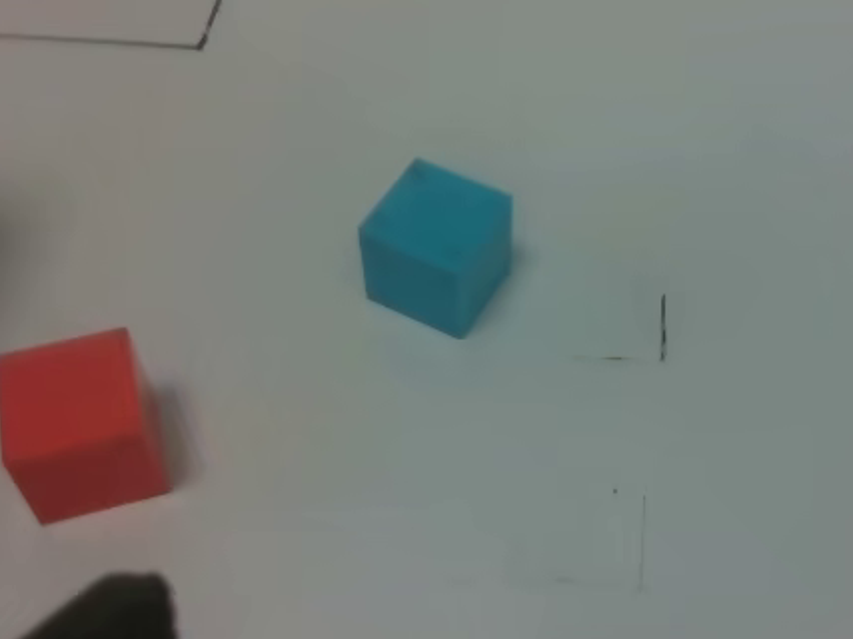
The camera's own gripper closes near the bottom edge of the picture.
I want to know the distance between the gripper fingertips and the light blue block at pixel (434, 246).
=> The Euclidean distance from the gripper fingertips to the light blue block at pixel (434, 246) is 30.5 centimeters.
How far across, left or right, is the red block at pixel (80, 420) from the jaws?
=> With respect to the gripper tips, the lateral displacement of the red block at pixel (80, 420) is 14.6 centimeters left.
How much more must the gripper move forward for its fingers to be level with the red block at pixel (80, 420)?
=> Moving straight along its axis, the tool tip reaches the level of the red block at pixel (80, 420) after 22.8 centimeters.
